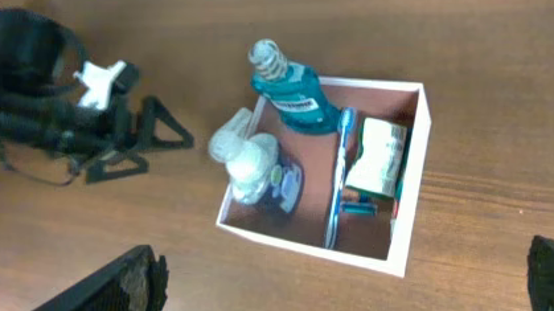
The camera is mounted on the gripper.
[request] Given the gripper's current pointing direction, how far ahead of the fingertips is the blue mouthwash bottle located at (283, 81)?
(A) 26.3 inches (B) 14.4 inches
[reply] B
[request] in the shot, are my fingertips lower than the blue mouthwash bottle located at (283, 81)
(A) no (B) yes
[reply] B
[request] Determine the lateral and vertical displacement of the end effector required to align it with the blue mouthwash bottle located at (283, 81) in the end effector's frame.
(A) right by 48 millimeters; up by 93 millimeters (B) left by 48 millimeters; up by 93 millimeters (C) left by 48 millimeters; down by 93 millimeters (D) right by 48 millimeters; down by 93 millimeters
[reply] C
